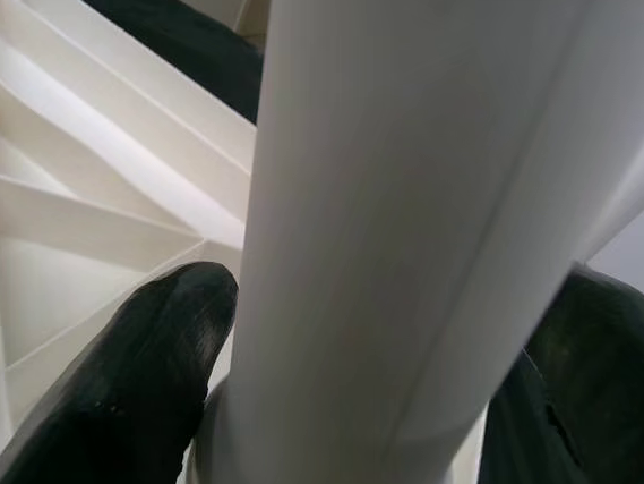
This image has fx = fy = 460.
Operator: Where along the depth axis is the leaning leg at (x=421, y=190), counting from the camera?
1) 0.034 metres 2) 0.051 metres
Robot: 2
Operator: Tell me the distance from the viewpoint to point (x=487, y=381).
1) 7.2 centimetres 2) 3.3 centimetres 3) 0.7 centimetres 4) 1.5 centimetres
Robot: 1
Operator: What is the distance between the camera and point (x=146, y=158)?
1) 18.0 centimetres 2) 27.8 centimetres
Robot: 2
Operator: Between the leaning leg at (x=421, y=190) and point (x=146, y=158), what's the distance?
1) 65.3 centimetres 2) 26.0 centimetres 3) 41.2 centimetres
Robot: 2
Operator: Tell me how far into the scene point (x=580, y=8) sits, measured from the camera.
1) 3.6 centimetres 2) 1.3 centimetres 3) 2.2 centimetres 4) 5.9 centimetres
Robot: 4
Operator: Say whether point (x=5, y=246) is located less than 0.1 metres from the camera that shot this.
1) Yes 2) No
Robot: 2
